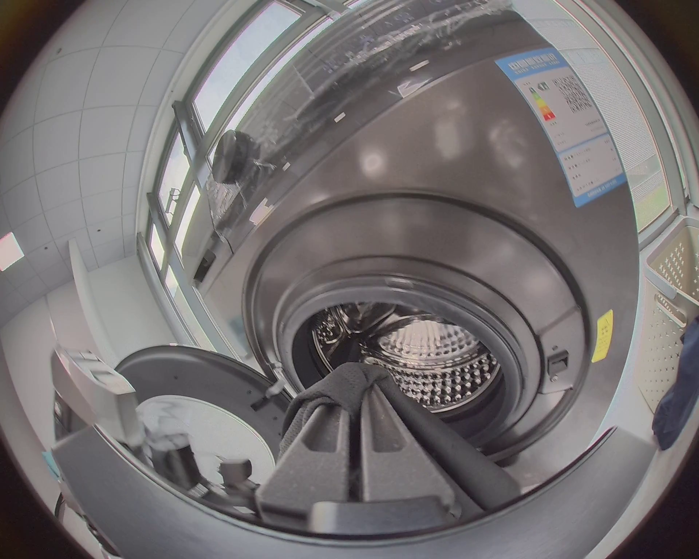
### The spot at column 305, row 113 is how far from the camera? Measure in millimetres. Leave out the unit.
113

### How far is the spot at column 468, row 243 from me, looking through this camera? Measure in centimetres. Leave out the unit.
11.9

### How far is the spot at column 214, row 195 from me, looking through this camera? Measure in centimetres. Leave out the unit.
19.5

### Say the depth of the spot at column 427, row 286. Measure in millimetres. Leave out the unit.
142

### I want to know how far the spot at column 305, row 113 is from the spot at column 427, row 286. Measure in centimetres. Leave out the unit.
16.5

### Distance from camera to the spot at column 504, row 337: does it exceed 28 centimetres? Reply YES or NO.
NO

